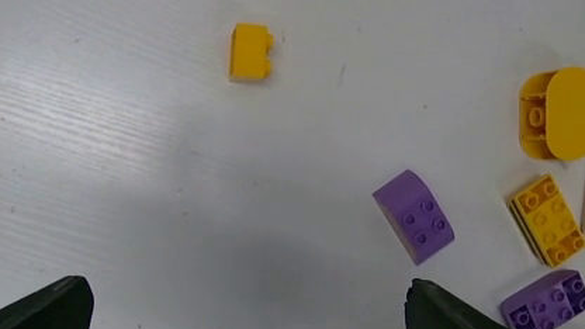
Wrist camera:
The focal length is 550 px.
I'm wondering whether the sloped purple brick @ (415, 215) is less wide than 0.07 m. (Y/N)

Y

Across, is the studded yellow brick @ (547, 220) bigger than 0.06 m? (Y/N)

N

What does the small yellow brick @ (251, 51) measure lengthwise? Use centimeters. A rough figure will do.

about 4 cm

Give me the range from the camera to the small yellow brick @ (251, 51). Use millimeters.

about 335 mm

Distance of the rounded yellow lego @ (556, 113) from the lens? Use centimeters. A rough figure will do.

about 37 cm

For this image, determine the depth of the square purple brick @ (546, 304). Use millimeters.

about 399 mm

